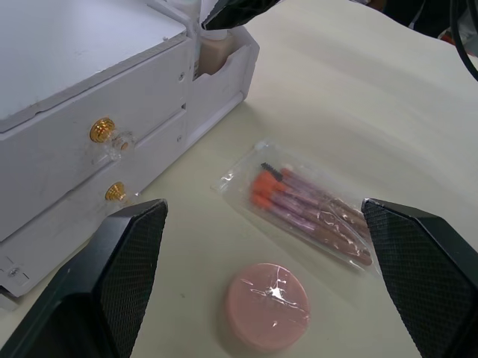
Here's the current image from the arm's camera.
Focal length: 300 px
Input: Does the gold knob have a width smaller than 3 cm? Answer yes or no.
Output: yes
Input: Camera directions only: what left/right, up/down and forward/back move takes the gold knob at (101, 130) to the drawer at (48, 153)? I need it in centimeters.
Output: left by 1.3 cm, then down by 1.3 cm, then back by 2.1 cm
